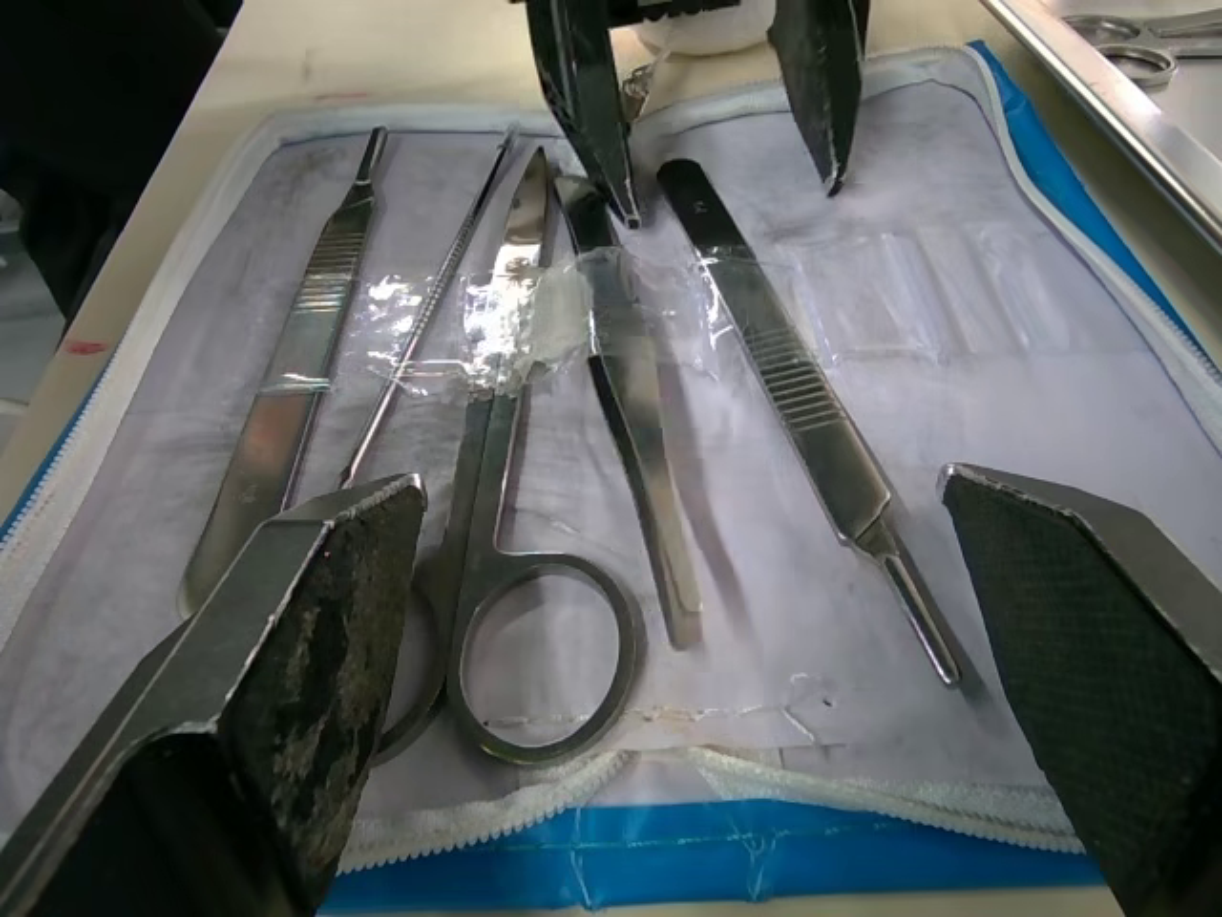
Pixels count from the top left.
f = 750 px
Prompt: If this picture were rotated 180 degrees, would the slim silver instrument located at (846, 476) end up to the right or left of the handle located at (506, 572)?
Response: Left.

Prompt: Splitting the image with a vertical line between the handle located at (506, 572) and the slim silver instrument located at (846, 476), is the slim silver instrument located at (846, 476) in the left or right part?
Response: Right.

